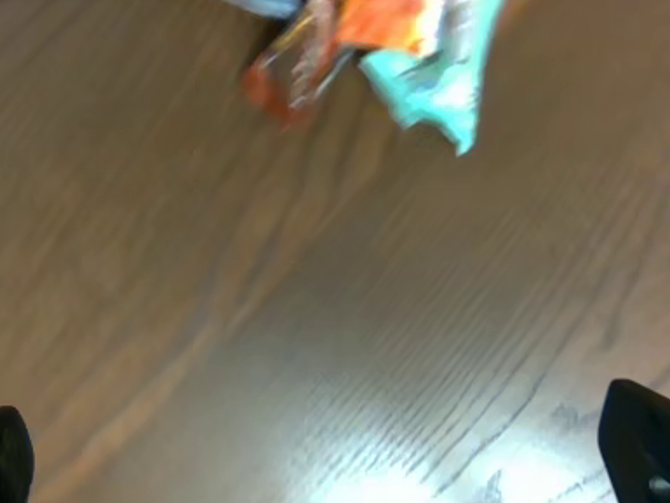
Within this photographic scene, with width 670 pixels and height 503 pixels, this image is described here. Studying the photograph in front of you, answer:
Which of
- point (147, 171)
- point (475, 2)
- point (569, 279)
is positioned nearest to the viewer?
point (475, 2)

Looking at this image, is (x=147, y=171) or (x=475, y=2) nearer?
(x=475, y=2)

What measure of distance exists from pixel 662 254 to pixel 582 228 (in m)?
0.052

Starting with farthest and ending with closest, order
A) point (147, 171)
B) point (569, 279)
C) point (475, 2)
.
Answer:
point (569, 279)
point (147, 171)
point (475, 2)

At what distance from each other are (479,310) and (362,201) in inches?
3.82

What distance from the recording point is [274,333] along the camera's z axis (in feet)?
1.121

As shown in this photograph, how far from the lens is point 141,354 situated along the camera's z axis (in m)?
0.338

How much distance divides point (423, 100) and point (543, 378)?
0.185 metres

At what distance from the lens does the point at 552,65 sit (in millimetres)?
339

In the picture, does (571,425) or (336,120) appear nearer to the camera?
(336,120)

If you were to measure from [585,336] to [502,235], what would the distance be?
81mm

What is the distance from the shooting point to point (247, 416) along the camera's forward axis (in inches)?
13.59

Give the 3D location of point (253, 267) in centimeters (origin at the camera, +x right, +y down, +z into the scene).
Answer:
(-5.0, 0.9, 33.7)

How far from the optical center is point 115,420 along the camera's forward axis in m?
0.340

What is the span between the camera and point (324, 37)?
30.1 cm

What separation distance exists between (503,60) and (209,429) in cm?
28.4

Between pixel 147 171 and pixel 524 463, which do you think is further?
pixel 524 463

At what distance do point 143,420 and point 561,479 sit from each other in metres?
0.261

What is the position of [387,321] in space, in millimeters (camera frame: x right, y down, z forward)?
(31, 42, 345)

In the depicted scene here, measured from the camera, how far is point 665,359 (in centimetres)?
35.9

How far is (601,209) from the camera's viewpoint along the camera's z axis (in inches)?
13.71

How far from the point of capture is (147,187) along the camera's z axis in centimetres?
32.9

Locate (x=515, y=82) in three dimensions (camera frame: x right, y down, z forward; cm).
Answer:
(10.6, -10.0, 33.8)
